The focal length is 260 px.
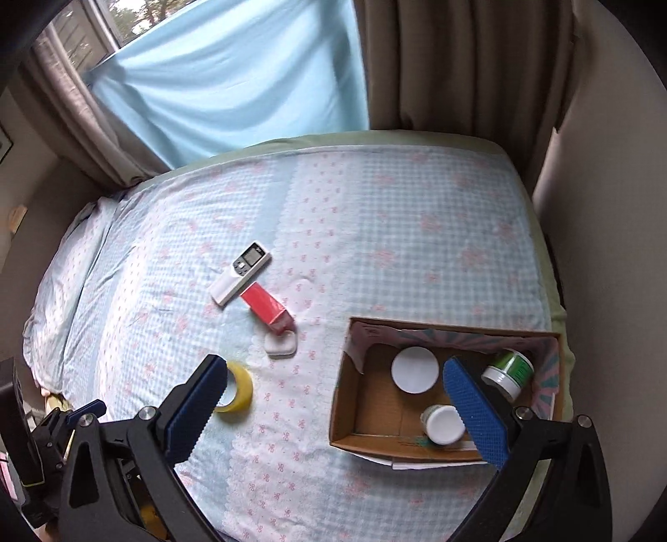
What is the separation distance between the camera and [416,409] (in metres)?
0.347

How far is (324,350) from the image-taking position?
0.423 metres

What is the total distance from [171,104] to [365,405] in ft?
4.156

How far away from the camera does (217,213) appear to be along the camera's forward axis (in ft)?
2.040

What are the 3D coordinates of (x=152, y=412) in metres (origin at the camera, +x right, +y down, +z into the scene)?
(-0.063, 0.044, 0.064)

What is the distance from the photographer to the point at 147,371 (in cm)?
47.4

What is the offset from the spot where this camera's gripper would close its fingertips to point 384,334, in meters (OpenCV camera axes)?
(0.069, 0.032, 0.222)

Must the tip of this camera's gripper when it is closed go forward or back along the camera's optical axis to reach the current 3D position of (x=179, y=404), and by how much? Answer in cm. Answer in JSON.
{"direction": "back", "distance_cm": 5.8}

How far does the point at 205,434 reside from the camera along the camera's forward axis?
39.1 centimetres

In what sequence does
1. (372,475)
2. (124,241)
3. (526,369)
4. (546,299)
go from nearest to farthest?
(526,369), (372,475), (546,299), (124,241)

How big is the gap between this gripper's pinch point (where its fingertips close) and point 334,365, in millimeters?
296

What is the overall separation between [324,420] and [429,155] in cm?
61.4

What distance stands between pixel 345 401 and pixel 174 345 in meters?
0.417

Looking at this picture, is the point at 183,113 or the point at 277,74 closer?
the point at 277,74

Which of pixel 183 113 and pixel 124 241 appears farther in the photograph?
pixel 183 113

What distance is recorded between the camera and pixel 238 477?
344 mm

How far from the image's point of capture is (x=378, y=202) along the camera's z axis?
520mm

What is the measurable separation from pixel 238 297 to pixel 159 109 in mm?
1025

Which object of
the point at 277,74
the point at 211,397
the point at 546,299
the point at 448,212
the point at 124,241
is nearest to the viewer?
the point at 211,397

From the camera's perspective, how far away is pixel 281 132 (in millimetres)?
895

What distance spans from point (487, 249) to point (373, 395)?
1.099 ft

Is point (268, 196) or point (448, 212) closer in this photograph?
point (448, 212)

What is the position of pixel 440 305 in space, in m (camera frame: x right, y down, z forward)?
(0.179, 0.034, 0.405)

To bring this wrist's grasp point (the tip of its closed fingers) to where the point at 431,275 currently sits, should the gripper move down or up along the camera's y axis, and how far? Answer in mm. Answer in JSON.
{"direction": "up", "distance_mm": 53}

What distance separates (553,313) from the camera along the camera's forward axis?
348 millimetres

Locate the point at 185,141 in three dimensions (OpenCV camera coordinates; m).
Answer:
(-0.707, -0.685, 0.923)

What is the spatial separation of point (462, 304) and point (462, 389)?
0.350m
